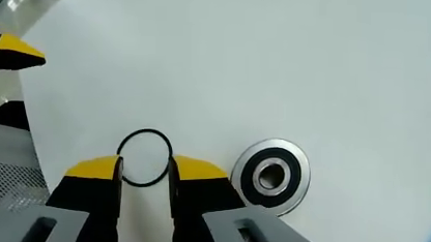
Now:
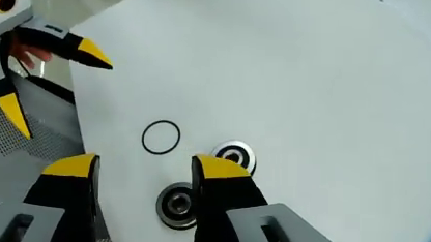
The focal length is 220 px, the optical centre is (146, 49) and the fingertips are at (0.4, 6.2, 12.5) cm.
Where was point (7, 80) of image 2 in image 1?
out of view
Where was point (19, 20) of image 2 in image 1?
out of view
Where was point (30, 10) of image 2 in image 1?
out of view
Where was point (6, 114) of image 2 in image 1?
out of view
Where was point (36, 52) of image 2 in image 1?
out of view
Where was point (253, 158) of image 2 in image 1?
[306, 167]
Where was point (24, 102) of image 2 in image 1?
out of view
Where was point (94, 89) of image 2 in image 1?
[49, 103]
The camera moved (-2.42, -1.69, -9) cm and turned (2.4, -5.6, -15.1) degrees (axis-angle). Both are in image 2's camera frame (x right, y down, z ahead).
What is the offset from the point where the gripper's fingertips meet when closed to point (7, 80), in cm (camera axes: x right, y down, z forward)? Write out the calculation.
Match in image 1: out of view, so can't triangulate
Estimated depth ≈ 19.2 cm
Right of the camera ≈ -14.2 cm
Down from the camera ≈ 3.2 cm
Offset = (right, down, depth) - fingertips = (-14.2, 3.2, 19.2) - (0.4, 6.2, 12.5) = (-14.6, -3.0, 6.7) cm
Between the fingers? no
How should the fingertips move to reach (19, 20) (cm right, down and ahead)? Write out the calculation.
Match in image 1: out of view, so can't triangulate
Estimated depth ≈ 23.0 cm
Right of the camera ≈ -15.2 cm
Down from the camera ≈ -3.5 cm
Offset = (right, down, depth) - fingertips = (-15.2, -3.5, 23.0) - (0.4, 6.2, 12.5) = (-15.6, -9.7, 10.5) cm
Between the fingers? no
